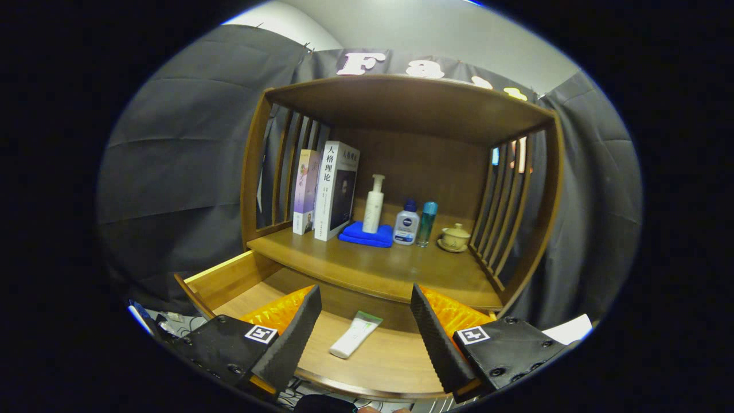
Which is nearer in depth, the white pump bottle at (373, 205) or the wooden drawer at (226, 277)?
wooden drawer
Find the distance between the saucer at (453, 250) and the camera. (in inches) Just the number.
18.1
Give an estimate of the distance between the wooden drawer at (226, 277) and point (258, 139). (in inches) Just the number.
12.8
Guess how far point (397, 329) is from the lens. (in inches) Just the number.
12.2
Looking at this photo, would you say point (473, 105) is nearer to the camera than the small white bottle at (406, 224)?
yep
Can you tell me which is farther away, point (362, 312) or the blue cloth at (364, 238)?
blue cloth at (364, 238)
